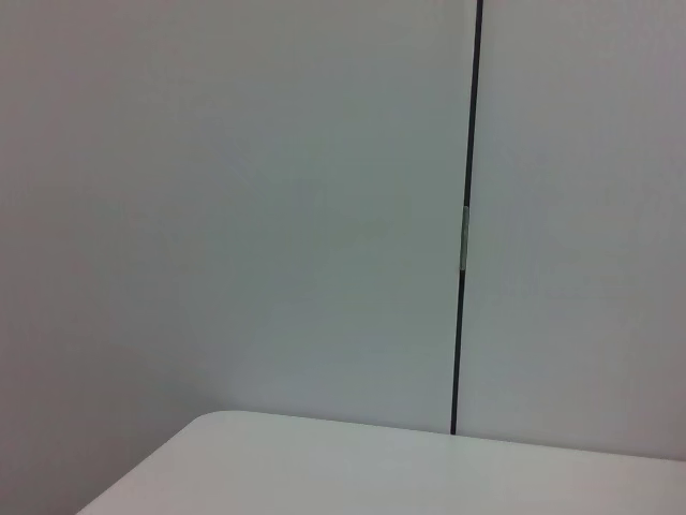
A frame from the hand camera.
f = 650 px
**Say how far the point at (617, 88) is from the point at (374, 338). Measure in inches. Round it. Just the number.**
9

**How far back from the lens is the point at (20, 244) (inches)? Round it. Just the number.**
22

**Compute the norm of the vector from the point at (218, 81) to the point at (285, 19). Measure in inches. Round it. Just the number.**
3

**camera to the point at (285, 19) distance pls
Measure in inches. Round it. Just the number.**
19

